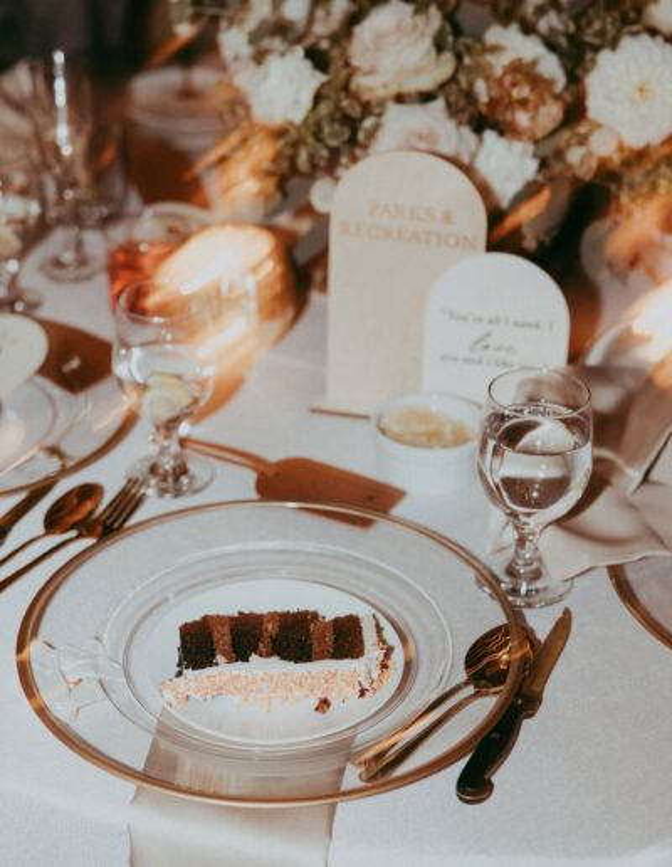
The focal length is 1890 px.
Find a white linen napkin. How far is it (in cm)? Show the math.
Pixel: (229, 824)
Opposite edges: (131, 814), (333, 819)
Span in pixels = sqrt((333 - 131)^2 + (819 - 814)^2) = 202 px
Real span: about 11.5 cm
Distance from the camera = focal length * real span / span in pixels = 1890 * 11.5 / 202 = 107.6 cm
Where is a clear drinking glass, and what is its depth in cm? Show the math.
Pixel: (535, 467)
Opposite edges: (530, 607), (538, 370)
Span in pixels = sqrt((538 - 530)^2 + (607 - 370)^2) = 237 px
Real span: about 15.8 cm
Distance from the camera = focal length * real span / span in pixels = 1890 * 15.8 / 237 = 126.0 cm
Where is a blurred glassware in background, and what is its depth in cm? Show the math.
Pixel: (74, 165)
Opposite edges: (61, 51), (86, 278)
Span in pixels = sqrt((86 - 61)^2 + (278 - 51)^2) = 228 px
Real span: about 21.8 cm
Distance from the camera = focal length * real span / span in pixels = 1890 * 21.8 / 228 = 180.7 cm
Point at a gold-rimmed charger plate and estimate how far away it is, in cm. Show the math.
Pixel: (204, 567)
Opposite edges: (17, 662), (516, 627)
Span in pixels = sqrt((516 - 17)^2 + (662 - 627)^2) = 500 px
Real span: about 32.0 cm
Distance from the camera = focal length * real span / span in pixels = 1890 * 32.0 / 500 = 121.0 cm
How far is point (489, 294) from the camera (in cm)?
142.3
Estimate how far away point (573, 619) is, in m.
1.247
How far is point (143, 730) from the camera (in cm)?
112.6
